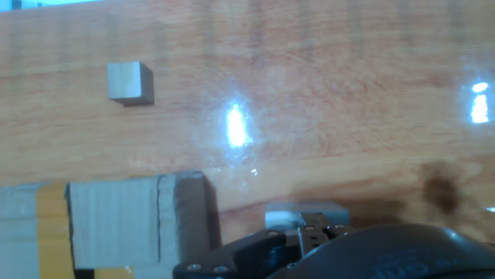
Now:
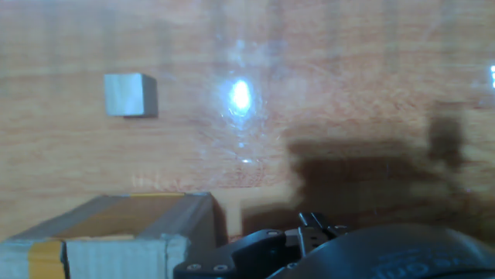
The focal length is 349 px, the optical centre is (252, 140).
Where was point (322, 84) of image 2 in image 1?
[298, 71]
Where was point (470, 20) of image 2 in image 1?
[424, 11]
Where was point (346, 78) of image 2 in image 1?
[320, 64]
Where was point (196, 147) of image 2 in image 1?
[188, 130]
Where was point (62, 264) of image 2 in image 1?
[65, 201]
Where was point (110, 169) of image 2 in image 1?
[111, 153]
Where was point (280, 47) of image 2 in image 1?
[260, 40]
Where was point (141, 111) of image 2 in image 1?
[139, 94]
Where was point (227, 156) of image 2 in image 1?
[216, 137]
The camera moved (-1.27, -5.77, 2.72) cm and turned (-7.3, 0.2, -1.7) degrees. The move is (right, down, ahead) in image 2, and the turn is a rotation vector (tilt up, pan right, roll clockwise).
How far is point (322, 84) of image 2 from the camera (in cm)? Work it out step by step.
In image 1: (298, 71)
Lens distortion: small
With the camera's turn undone = (298, 71) rotated by (7.3, -0.2, 1.7) degrees = (301, 25)
Shift in y = 25 − 84 = -59 px
Pixels from centre = 25 − 140 = -115 px
Depth = (focal length × move down − pixels from centre × move ahead) ÷ shift = (349 × (-5.77) − (-115) × 2.72) ÷ (-59) = (-2013.73 − (-312.8)) ÷ (-59) = -1700.93 ÷ (-59) = 28.8 cm
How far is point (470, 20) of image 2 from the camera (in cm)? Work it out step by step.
In image 1: (424, 11)
Lens distortion: small
With the camera's turn undone = (424, 11) rotated by (7.3, -0.2, 1.7) degrees = (437, -36)
Shift in y = -36 − 20 = -56 px
Pixels from centre = -36 − 140 = -176 px
Depth = (focal length × move down − pixels from centre × move ahead) ÷ shift = (349 × (-5.77) − (-176) × 2.72) ÷ (-56) = (-2013.73 − (-478.72)) ÷ (-56) = -1535.01 ÷ (-56) = 27.4 cm
